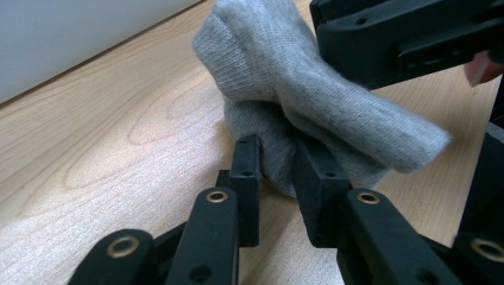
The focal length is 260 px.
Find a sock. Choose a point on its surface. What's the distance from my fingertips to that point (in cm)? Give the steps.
Where the fingertips would meet: pixel (275, 157), depth ≈ 11.2 cm
Sock: pixel (309, 101), depth ≈ 7.0 cm
Ahead = object depth - fingertip depth = 7.0 - 11.2 = -4.2 cm
Right of the fingertips ≈ 0.5 cm
Down from the fingertips ≈ -1.8 cm
Total distance = sqrt(ahead^2 + right^2 + down^2) = sqrt((-4.2)^2 + 0.5^2 + (-1.8)^2) = 4.6 cm
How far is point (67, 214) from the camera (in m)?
0.09
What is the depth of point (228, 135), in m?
0.12
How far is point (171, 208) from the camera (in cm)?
10.2
